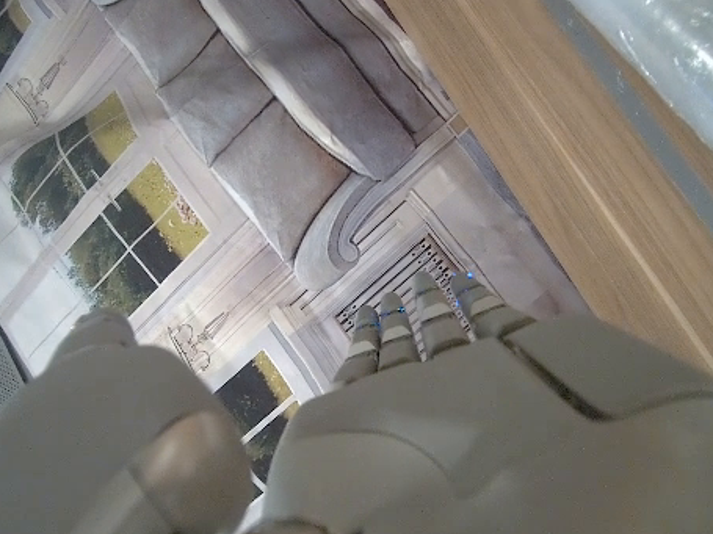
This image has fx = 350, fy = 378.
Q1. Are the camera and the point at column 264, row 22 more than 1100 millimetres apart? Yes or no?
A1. No

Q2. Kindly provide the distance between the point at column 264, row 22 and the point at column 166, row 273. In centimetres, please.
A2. 41.8

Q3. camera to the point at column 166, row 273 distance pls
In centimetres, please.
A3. 56.9

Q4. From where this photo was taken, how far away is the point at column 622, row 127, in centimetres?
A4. 25.2

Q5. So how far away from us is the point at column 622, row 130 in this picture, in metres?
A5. 0.253

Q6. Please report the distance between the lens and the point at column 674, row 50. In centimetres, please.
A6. 14.2

